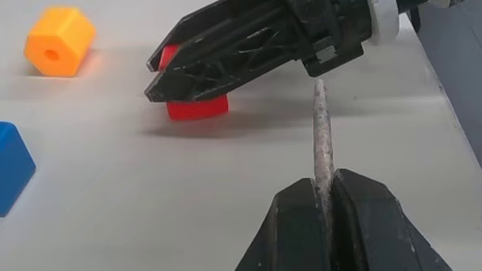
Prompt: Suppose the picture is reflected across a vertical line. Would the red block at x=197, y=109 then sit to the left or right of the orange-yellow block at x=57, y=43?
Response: Left.

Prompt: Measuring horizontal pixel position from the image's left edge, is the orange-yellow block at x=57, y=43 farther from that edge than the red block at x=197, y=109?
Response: No.

